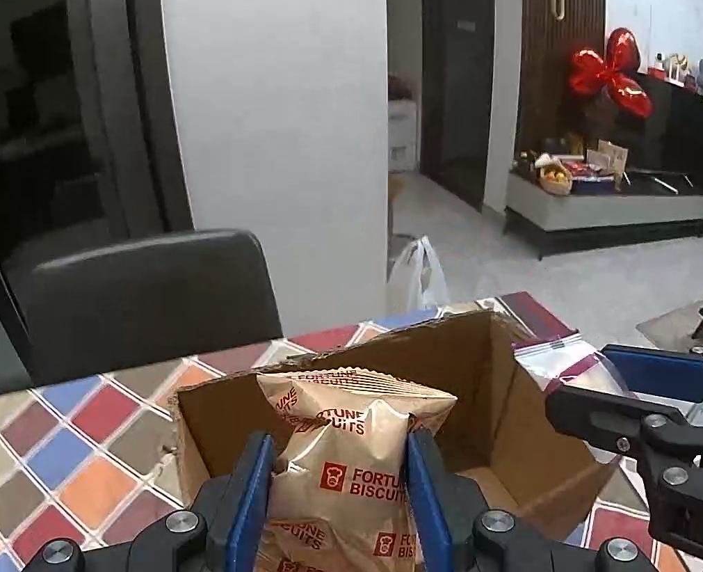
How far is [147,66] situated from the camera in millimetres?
901

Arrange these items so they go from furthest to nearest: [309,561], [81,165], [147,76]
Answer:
[81,165]
[147,76]
[309,561]

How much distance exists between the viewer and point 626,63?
194.2 cm

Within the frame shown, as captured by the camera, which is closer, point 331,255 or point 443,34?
point 331,255

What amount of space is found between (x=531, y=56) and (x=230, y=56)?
5.729 feet

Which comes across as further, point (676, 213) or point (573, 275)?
point (676, 213)

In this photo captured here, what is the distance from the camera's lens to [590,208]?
2074mm

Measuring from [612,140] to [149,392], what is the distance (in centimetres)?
281.1

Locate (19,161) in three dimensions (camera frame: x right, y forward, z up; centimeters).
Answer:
(-118.5, 115.9, 49.5)

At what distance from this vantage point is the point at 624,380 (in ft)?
0.477

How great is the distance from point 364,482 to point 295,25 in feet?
3.783

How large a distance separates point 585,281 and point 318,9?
179.3cm

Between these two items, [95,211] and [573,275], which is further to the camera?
[573,275]

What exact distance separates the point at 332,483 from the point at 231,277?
46.5cm

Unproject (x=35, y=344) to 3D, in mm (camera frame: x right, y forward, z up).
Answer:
(-456, 492, -72)

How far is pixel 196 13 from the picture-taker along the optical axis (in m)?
0.873

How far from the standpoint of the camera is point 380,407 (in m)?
0.114

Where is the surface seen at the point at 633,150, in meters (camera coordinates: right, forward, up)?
(1.893, 2.329, 0.965)

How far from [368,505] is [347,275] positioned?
1.334m

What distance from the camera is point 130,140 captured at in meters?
1.108

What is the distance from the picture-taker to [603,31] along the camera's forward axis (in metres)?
1.916

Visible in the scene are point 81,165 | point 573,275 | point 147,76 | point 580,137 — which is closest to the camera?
point 147,76

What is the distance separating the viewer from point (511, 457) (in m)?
0.305
